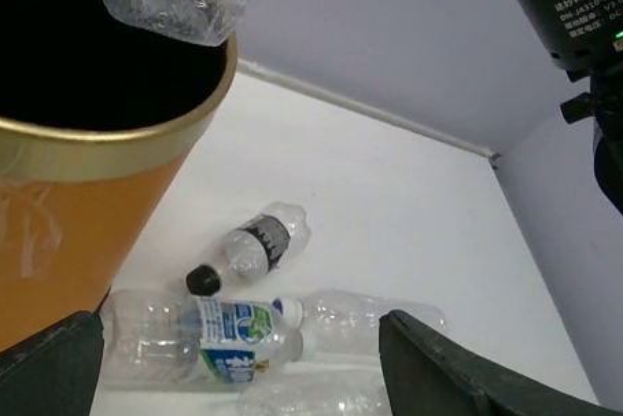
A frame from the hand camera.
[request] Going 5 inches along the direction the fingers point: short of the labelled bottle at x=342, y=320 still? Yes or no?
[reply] Yes
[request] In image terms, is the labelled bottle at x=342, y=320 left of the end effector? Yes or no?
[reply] No
